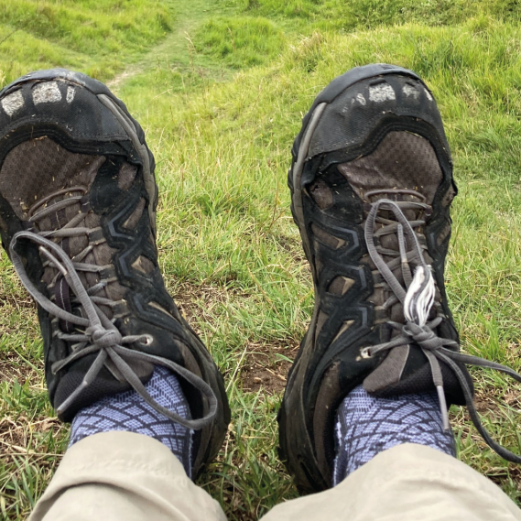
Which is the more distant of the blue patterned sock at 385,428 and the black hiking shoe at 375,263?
the black hiking shoe

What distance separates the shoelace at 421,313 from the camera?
about 37.3 centimetres

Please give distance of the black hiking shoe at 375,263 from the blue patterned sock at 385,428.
about 10.0 centimetres

